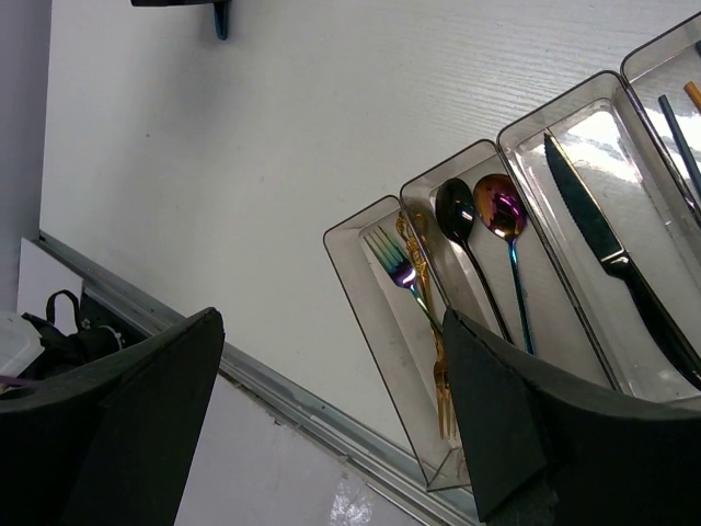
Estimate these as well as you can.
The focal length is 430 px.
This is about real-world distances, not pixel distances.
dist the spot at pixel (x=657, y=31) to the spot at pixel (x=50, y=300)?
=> 82.6 centimetres
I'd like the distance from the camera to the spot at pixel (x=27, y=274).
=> 74.4 centimetres
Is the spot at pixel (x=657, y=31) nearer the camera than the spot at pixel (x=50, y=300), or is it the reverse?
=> The spot at pixel (x=657, y=31)
